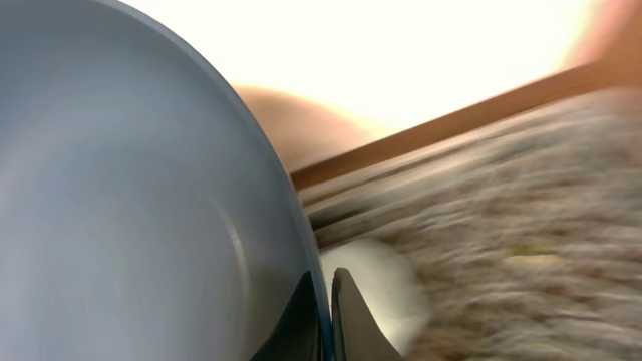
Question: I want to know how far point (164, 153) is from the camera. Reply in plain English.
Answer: That's 13.2cm.

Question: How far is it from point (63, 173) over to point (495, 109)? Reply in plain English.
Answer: About 59.9cm.

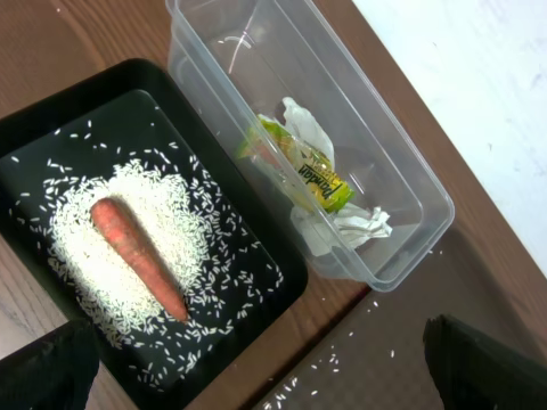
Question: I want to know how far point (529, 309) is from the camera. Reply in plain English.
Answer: That's 52.4cm.

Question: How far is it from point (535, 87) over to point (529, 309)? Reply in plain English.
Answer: About 30.2cm.

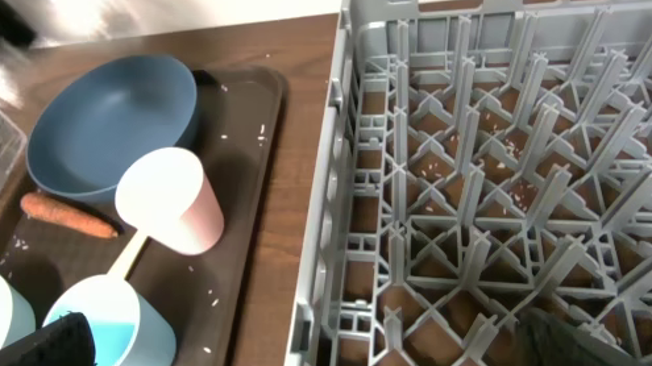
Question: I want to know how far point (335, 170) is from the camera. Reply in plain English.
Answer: That's 34.7cm.

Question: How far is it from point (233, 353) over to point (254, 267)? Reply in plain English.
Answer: About 7.6cm.

